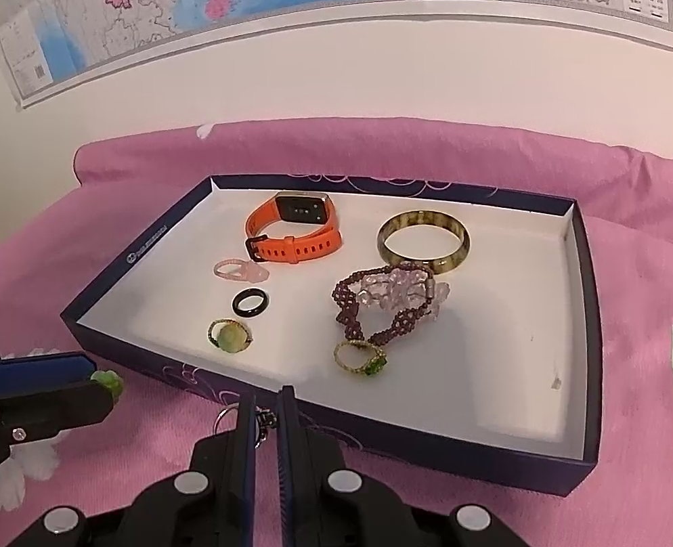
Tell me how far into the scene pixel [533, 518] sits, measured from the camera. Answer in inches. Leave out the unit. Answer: 5.2
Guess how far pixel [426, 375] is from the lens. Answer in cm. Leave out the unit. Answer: 19.8
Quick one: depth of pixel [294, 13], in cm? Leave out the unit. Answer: 32.9
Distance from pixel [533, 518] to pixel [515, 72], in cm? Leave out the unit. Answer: 31.0
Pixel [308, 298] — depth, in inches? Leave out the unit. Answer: 9.9
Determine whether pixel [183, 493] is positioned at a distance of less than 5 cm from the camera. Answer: No
